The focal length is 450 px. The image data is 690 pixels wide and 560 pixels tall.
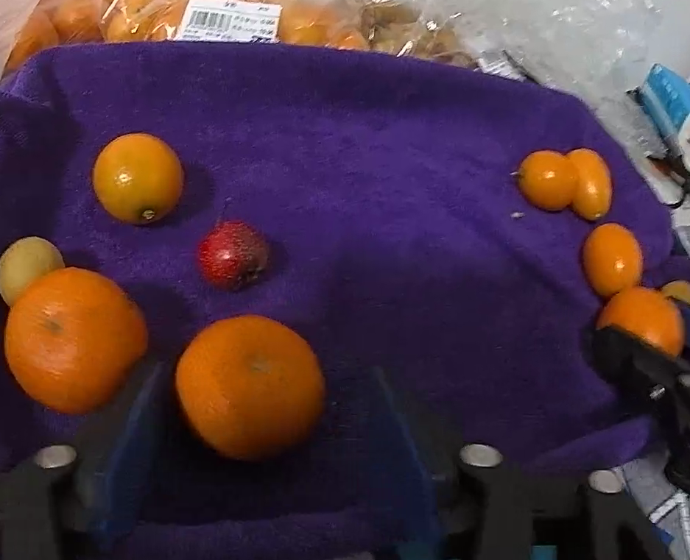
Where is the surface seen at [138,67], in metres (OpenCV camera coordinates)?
(-0.092, -0.098, 0.176)

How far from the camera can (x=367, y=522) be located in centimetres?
9.0

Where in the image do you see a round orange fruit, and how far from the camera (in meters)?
(138, 178), 0.138 meters

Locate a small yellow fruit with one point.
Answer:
(29, 266)

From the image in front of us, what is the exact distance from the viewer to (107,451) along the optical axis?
71 millimetres

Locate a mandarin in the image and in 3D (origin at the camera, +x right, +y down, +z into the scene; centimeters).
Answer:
(250, 386), at (-2.2, 2.6, 10.5)

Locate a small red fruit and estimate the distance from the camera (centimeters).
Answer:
[233,254], 13.8 centimeters

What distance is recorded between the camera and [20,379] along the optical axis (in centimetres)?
9.4

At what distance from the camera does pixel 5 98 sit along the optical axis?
0.402 feet

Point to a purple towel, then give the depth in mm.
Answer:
(347, 125), 220 mm

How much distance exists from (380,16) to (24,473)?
307 millimetres

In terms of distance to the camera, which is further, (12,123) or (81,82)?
(81,82)

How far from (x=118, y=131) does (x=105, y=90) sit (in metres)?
0.02

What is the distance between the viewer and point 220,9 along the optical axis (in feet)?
0.72

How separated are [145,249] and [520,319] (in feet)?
0.49

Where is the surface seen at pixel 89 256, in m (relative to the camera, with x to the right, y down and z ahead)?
(-0.089, -0.008, 0.141)

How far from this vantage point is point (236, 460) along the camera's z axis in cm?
10.8

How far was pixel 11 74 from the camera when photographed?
0.488ft

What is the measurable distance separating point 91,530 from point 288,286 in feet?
0.35

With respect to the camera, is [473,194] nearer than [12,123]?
No

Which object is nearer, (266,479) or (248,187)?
(266,479)

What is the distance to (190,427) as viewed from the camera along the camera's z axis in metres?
0.11
